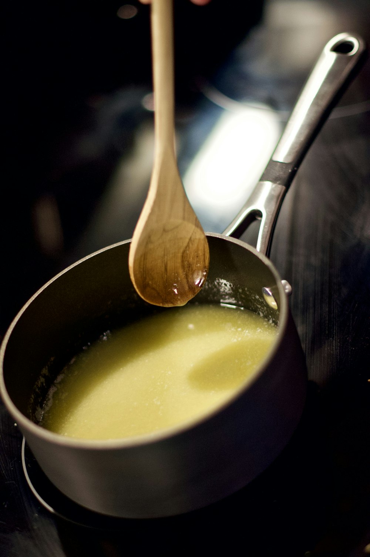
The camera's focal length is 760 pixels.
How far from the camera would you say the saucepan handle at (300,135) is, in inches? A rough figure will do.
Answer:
~19 inches.
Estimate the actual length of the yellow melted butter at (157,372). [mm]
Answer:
~158 millimeters.
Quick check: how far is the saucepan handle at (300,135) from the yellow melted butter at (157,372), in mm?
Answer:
~174 millimeters.
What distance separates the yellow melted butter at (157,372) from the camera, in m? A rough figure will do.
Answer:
~0.48 meters.
